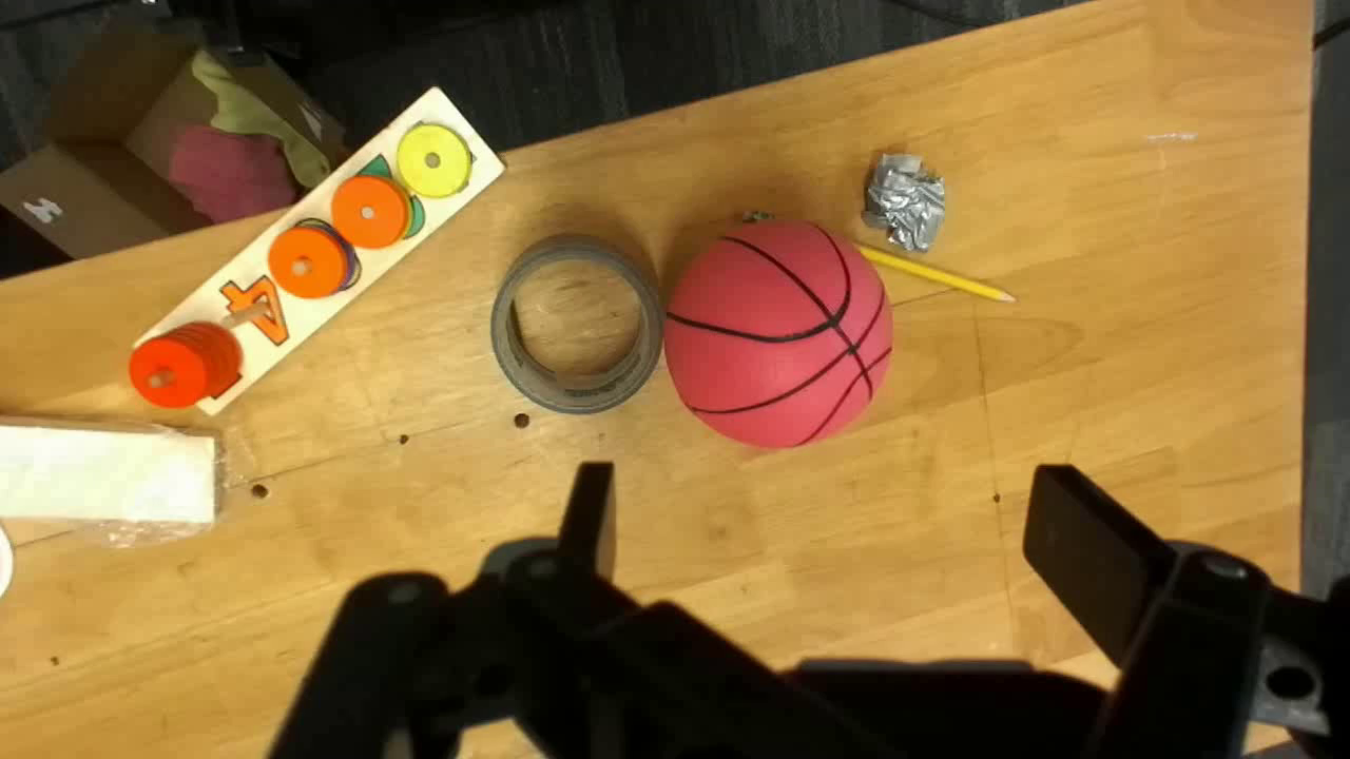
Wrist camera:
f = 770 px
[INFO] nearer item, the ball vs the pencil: the ball
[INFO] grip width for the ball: 4.3 inches
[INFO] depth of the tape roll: 16.9 inches
